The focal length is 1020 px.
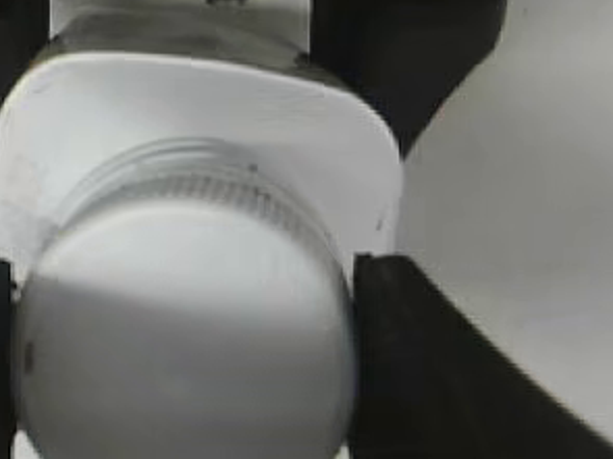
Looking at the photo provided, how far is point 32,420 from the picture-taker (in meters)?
0.11

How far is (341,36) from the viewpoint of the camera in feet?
0.55

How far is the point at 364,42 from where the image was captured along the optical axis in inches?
6.28

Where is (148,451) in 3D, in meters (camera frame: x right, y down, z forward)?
(-0.017, 0.024, 0.113)

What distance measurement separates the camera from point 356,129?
0.14 metres

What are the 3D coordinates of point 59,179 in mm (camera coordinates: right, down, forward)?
(-33, -6, 132)

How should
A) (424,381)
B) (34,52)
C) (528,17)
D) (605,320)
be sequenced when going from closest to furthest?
(424,381) → (34,52) → (528,17) → (605,320)

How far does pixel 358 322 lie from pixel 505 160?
0.456 ft

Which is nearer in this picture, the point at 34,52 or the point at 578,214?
the point at 34,52

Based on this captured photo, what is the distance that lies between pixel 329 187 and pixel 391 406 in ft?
0.13

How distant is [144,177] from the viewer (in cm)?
11.7

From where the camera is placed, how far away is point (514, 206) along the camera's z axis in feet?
0.82

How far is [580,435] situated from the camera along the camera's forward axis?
8.8cm

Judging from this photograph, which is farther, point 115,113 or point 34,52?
point 34,52

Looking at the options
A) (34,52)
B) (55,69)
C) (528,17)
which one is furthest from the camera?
(528,17)

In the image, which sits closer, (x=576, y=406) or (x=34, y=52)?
(x=34, y=52)

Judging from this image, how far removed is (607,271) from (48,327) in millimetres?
179

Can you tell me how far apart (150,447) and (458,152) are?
0.15 meters

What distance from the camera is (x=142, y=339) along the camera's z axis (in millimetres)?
109

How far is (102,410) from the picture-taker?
0.366 ft

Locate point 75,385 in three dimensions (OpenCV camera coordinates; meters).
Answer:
(-0.025, 0.017, 0.111)
